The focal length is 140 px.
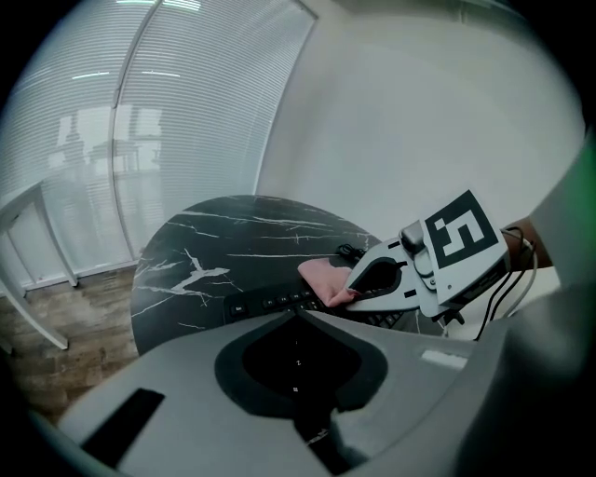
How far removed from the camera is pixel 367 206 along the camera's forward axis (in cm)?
86.2

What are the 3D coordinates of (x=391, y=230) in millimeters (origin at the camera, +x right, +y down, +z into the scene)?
(582, -51, 775)

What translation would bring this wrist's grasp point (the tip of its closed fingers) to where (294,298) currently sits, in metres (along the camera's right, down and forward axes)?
(-0.012, 0.027, 0.070)

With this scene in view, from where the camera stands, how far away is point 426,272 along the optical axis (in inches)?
4.11

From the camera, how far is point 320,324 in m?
0.08

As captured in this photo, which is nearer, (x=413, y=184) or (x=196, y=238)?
(x=196, y=238)

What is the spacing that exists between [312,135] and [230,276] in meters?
1.28

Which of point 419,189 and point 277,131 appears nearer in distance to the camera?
point 419,189

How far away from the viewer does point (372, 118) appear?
27.94 inches

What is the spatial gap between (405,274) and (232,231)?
324mm

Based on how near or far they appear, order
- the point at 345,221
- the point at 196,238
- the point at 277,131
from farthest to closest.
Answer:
the point at 277,131
the point at 345,221
the point at 196,238

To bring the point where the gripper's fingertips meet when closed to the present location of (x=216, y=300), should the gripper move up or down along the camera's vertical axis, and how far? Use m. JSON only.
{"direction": "down", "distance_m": 0.028}

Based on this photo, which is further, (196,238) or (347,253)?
(347,253)

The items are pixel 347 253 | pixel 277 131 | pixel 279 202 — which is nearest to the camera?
pixel 347 253

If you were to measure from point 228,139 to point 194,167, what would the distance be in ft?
1.03

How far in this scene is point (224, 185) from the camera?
1.01 metres

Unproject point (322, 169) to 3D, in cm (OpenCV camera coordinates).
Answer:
(19.9, -55.5, 104.0)

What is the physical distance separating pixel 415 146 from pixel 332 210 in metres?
0.70

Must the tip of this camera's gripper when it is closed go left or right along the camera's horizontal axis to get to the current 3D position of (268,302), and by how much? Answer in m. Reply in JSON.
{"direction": "left", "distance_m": 0.043}

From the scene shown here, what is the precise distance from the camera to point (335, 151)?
3.084 ft

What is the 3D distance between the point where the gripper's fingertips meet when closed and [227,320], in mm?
90

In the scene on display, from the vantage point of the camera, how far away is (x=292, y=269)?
264 millimetres

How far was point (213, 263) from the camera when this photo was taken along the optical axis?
21.2 centimetres

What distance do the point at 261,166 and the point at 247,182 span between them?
184mm

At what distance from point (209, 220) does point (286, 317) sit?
31.5 cm

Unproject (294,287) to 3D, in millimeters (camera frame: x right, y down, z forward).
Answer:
(-4, 71, 199)

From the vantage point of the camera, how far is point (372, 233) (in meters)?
0.86
